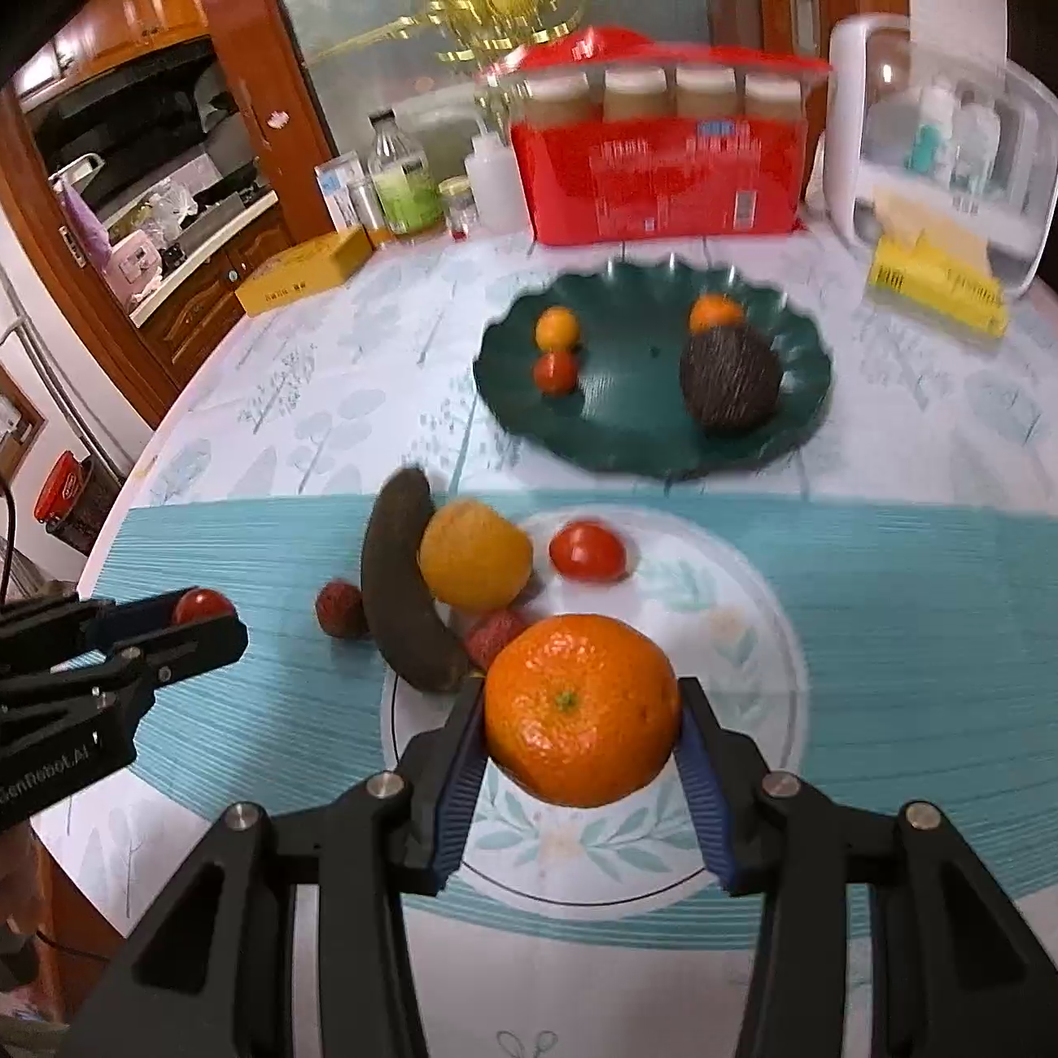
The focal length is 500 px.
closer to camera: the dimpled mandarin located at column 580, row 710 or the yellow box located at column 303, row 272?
dimpled mandarin
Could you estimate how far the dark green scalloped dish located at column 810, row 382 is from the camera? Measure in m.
0.277
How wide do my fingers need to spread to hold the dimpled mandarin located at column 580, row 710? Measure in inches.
1.7
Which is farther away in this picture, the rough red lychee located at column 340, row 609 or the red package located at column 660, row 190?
red package
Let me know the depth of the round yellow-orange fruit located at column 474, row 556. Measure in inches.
8.4
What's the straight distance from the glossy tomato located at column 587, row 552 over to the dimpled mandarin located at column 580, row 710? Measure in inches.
5.4
